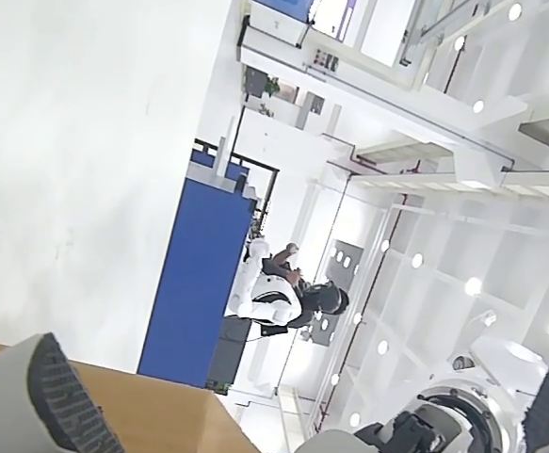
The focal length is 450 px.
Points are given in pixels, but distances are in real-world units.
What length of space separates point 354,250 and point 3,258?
949.9cm

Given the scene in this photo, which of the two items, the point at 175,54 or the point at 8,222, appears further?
the point at 175,54

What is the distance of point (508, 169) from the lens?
7.775 meters

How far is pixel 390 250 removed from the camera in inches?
379.82

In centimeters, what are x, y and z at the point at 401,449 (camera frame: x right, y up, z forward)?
(6.0, -10.5, 19.4)

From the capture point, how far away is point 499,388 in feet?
0.906

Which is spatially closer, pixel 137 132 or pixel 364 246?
pixel 137 132

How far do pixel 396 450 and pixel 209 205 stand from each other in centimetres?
99.6

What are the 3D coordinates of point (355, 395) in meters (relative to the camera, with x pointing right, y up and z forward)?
(1.702, -3.553, 9.124)

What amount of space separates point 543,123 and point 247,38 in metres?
4.903

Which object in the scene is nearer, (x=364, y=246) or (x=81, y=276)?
(x=81, y=276)

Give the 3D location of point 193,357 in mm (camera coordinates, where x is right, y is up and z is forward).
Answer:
(-223, -348, 1212)

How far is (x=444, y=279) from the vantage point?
864.3 centimetres

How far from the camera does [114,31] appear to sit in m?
0.235

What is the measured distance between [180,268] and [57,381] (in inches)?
43.79

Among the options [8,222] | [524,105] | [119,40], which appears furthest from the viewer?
[524,105]

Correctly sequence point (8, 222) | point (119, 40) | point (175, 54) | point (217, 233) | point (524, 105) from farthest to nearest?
1. point (524, 105)
2. point (217, 233)
3. point (175, 54)
4. point (119, 40)
5. point (8, 222)

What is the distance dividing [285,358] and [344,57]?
5.738m

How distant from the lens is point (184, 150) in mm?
553

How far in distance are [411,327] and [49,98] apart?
9.398m

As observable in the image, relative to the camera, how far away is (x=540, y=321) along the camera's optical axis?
740.8 cm

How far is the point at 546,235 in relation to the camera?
7423 mm

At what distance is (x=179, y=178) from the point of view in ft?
1.889
